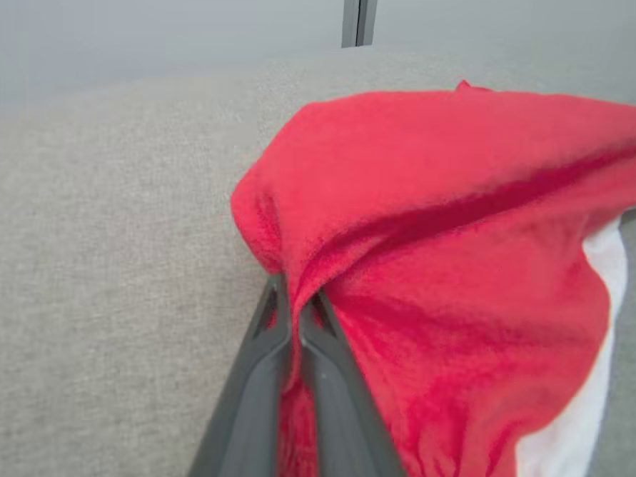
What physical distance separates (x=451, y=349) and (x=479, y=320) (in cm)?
1.5

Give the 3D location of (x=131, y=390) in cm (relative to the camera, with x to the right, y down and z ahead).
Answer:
(-7.1, 5.8, 12.5)

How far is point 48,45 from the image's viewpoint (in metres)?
0.505

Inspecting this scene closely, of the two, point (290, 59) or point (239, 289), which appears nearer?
point (239, 289)

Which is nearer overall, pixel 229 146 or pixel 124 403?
pixel 124 403

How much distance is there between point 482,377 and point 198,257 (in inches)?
5.18

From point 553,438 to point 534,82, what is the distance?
0.286 meters

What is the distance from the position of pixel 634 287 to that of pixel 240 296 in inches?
7.21

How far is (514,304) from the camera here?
0.458 feet

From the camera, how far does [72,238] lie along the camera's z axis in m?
0.173

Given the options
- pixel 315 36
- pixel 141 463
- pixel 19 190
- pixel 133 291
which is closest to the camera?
pixel 141 463

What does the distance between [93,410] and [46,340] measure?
4.1 centimetres

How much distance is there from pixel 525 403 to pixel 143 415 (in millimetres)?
140

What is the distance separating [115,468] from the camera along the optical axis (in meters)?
0.109

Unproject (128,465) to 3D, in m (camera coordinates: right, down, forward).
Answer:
(-0.065, 0.078, 0.110)

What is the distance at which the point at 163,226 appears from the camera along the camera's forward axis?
0.585 feet

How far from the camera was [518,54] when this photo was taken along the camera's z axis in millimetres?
350

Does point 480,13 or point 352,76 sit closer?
point 352,76

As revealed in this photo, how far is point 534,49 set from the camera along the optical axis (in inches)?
14.29

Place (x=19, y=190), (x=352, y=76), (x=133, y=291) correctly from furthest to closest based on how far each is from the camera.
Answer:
(x=352, y=76) > (x=19, y=190) > (x=133, y=291)

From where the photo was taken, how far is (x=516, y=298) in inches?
5.58

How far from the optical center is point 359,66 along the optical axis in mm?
319

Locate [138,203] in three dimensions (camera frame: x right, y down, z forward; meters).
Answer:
(-0.100, -0.020, 0.190)
